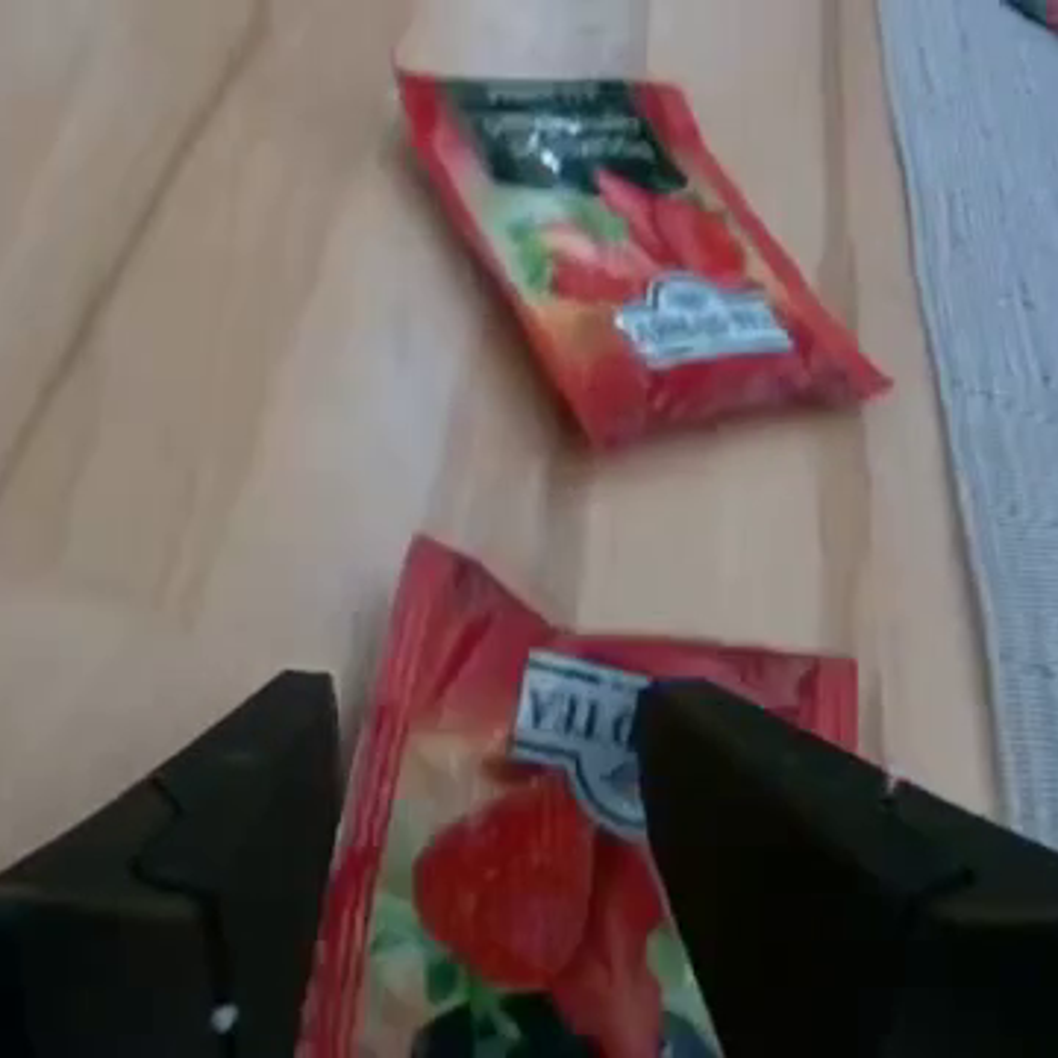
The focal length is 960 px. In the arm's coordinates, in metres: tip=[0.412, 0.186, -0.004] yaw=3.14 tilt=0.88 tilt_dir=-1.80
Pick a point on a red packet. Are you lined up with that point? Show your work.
Red packet: pixel (551, 853)
Spot straight below the gripper: (479, 698)
Error right in the image ≈ 0.008 m
Error up in the image ≈ -0.018 m
Image right, in the arm's axes = (cos(yaw), sin(yaw)) = (cos(3.14), sin(3.14)) = (-1.000, 0.002)
Image up, in the arm's axes = (-sin(yaw), cos(yaw)) = (-0.002, -1.000)
Move = error right × image right + error up × image up = 0.008 × (-1.000, 0.002) + (-0.018) × (-0.002, -1.000) = (-0.008, 0.018) m
Goal = tip + move = (0.412, 0.186) + (-0.008, 0.018) = (0.404, 0.204) m
Length of the move = √((-0.008)² + 0.018²) = 0.01970 m
Lined up (within 0.02 m)? 0.01970 < 0.02, so yes
